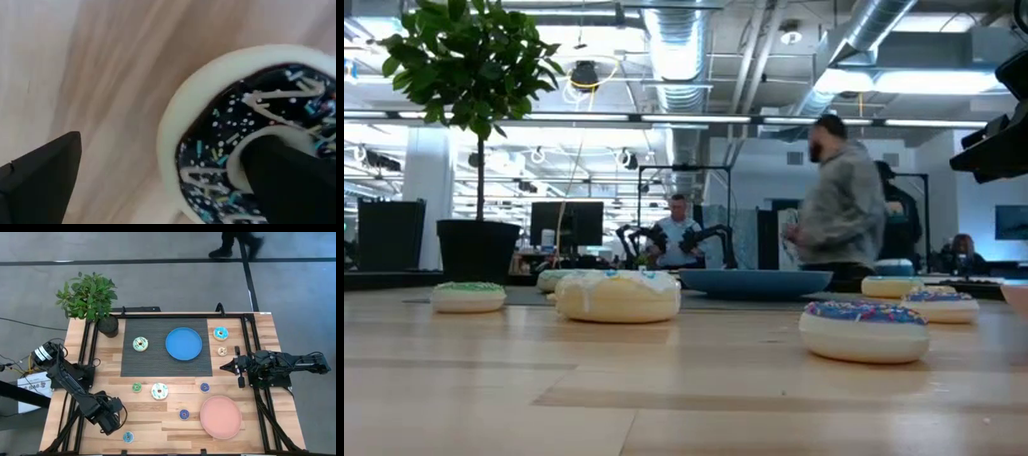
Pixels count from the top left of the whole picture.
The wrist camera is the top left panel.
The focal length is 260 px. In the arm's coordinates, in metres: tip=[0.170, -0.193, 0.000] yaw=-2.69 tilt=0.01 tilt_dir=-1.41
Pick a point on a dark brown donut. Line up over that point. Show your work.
Dark brown donut: at (303, 104)
Where the gripper would land: (162, 144)
Offset right in the picture ≈ 0.043 m
Offset up in the picture ≈ 0.025 m
Picture right, in the arm's axes = (cos(yaw), sin(yaw)) = (cos(-2.69), sin(-2.69)) = (-0.900, -0.436)
Picture up, in the arm's axes = (-sin(yaw), cos(yaw)) = (0.436, -0.900)
Move = offset right × picture right + offset up × picture up = 0.043 × (-0.900, -0.436) + 0.025 × (0.436, -0.900) = (-0.028, -0.041) m
Target = tip + move = (0.170, -0.193) + (-0.028, -0.041) = (0.142, -0.234) m
Length of the move = √((-0.028)² + (-0.041)²) = 0.050 m
Lined up before the move (within 0.02 m)? 0.050 ≥ 0.02, so no
